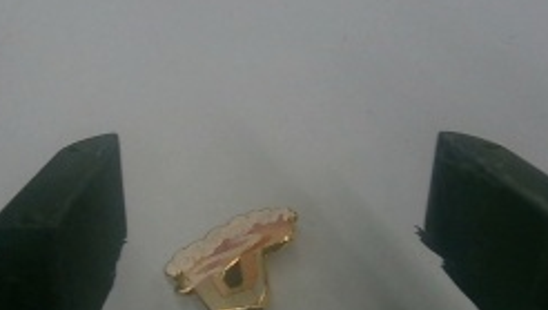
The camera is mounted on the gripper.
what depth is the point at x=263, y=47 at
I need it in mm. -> 169 mm.
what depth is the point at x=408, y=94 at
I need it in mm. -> 153 mm.
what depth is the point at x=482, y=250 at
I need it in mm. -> 86 mm.
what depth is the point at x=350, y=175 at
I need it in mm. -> 143 mm.
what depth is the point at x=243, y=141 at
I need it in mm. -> 152 mm.
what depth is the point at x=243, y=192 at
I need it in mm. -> 144 mm.
